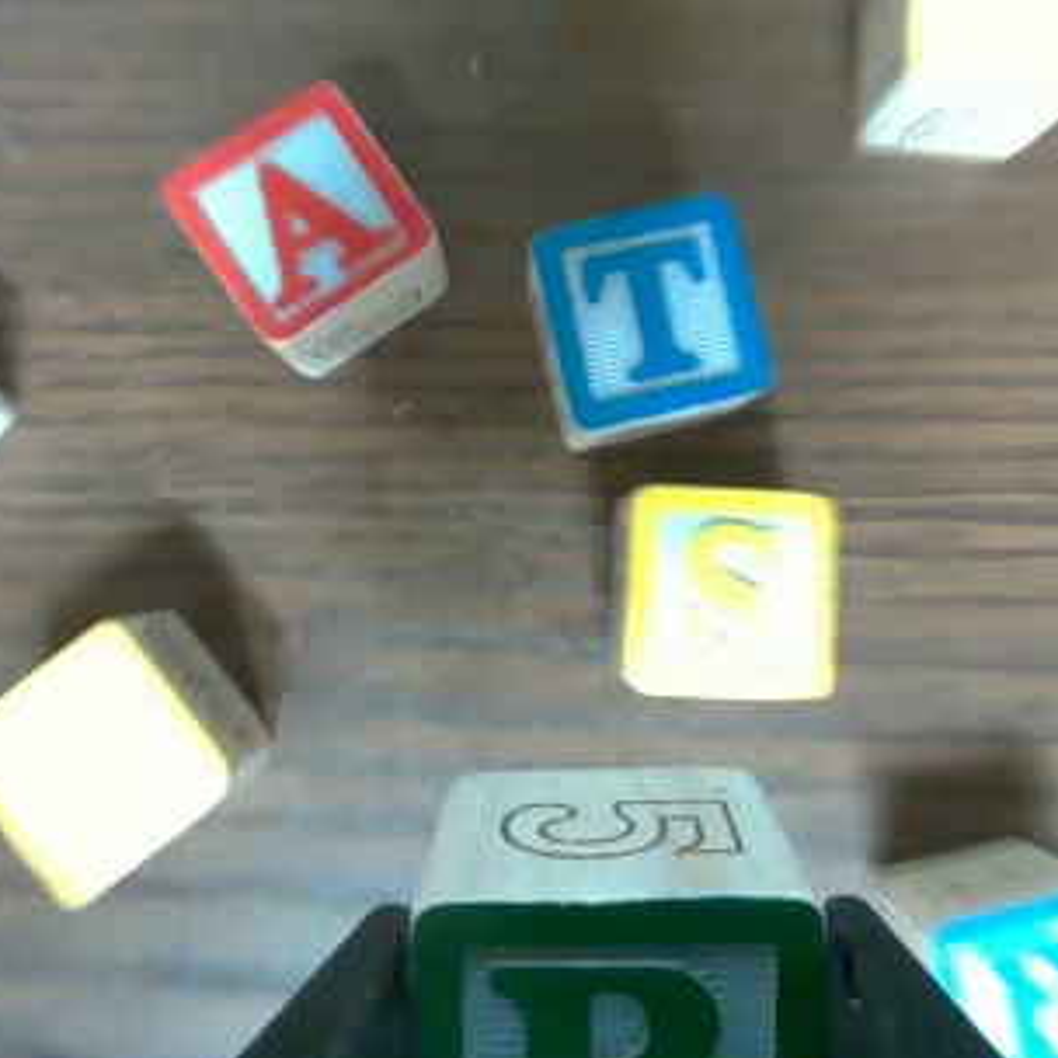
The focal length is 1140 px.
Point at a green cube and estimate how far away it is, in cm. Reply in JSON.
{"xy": [614, 927], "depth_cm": 8.0}
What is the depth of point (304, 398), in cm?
19.1
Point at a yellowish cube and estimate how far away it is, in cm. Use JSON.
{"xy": [732, 548], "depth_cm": 16.6}
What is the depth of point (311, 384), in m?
0.191
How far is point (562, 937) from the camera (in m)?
0.080
